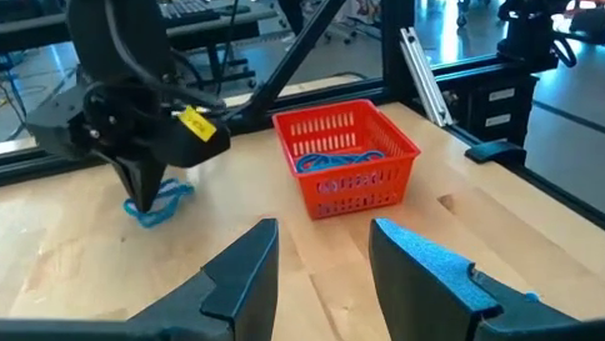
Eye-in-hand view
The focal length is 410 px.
Give the depth of the surface at (105,250) relative to the camera. Use mm.

367 mm

Tell me how far into the scene the surface at (515,179) sits, measured from the camera. Use mm.

397 mm

Estimate the distance between the camera and the surface at (188,135). Use mm.

309 mm

distance from the surface at (188,135) to the surface at (245,151) (mm)?

210 mm

Please tell me the depth of the surface at (451,20) as seen from the camera. Use mm.

3590 mm

please estimate depth for the surface at (245,151)
Use mm.

518 mm

Estimate depth: the surface at (264,271). Use mm.

77 mm

